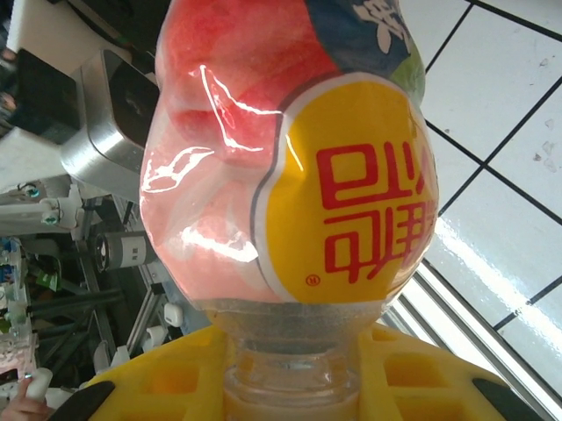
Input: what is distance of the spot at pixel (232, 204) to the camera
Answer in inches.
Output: Roughly 2.6 in from the viewpoint.
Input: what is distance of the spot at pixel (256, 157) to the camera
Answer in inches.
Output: Roughly 2.5 in from the viewpoint.
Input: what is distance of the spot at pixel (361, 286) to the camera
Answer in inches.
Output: Roughly 2.7 in from the viewpoint.
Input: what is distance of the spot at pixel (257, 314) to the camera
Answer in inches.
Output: Roughly 2.7 in from the viewpoint.
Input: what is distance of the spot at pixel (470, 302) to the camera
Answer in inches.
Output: Roughly 12.0 in from the viewpoint.
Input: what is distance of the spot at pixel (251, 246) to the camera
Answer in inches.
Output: Roughly 2.6 in from the viewpoint.
